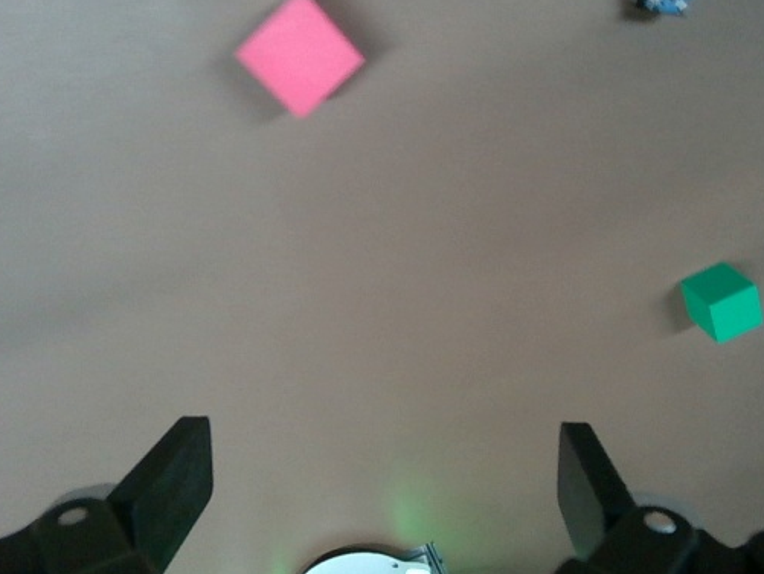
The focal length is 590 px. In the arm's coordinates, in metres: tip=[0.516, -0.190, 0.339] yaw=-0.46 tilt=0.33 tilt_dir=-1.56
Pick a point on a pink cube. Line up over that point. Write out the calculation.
Pink cube: at (301, 57)
Spot straight below the gripper: (342, 151)
Gap right in the image ≈ -0.024 m
Gap up in the image ≈ 0.082 m
Image right, in the arm's axes = (cos(yaw), sin(yaw)) = (cos(-0.46), sin(-0.46)) = (0.896, -0.444)
Image up, in the arm's axes = (-sin(yaw), cos(yaw)) = (0.444, 0.896)
Move = gap right × image right + gap up × image up = -0.024 × (0.896, -0.444) + 0.082 × (0.444, 0.896) = (0.015, 0.084) m
Target = tip + move = (0.516, -0.190) + (0.015, 0.084) = (0.531, -0.106) m
Length of the move = √(0.015² + 0.084²) = 0.085 m
Lined up before moving (within 0.02 m)? 0.085 ≥ 0.02, so no
